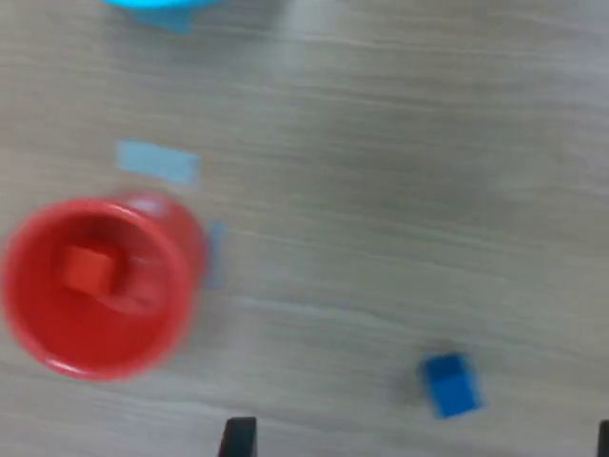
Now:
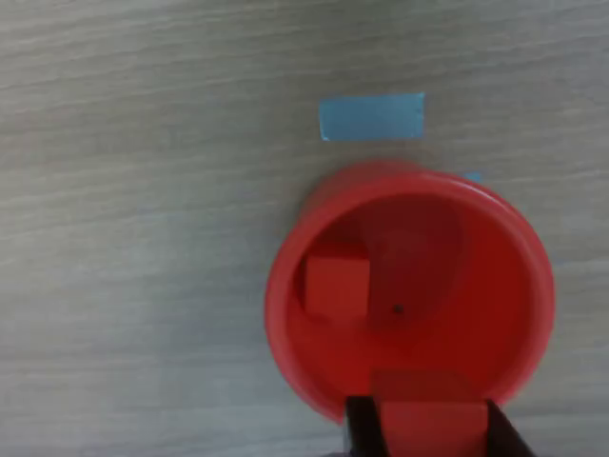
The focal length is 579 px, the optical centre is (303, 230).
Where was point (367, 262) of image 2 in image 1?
[114, 260]
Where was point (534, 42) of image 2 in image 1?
[277, 141]
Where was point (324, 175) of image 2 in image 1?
[116, 192]
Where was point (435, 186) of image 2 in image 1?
[129, 215]
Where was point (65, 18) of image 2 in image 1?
out of view
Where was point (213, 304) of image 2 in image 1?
hidden
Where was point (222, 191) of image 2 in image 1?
[39, 184]
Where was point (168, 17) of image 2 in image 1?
[26, 53]
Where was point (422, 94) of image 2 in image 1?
[195, 155]
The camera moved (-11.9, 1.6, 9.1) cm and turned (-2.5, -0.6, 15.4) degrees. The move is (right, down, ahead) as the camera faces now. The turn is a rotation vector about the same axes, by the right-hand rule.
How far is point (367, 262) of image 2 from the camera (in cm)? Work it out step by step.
Same point in image 1: (114, 260)
Lens distortion: small
Without the rotation = (114, 260) rotated by (2.5, 0.6, -15.4) degrees = (132, 283)
Disparity in x = 132 − 367 = -235 px
Pixels from centre = 132 − 303 = -171 px
Depth = (focal length × move right − pixels from centre × move ahead) / disparity = (579 × (-11.9) − (-171) × 9.1) / (-235) = (-6890.1 − (-1556.1)) / (-235) = -5334 / (-235) = 22.7 cm
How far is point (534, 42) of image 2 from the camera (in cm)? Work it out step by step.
Same point in image 1: (277, 141)
Lens distortion: small
Without the rotation = (277, 141) rotated by (2.5, 0.6, -15.4) degrees = (257, 125)
Disparity in x = 257 − 534 = -277 px
Pixels from centre = 257 − 303 = -46 px
Depth = (focal length × move right − pixels from centre × move ahead) / disparity = (579 × (-11.9) − (-46) × 9.1) / (-277) = (-6890.1 − (-418.6)) / (-277) = -6471.5 / (-277) = 23.4 cm
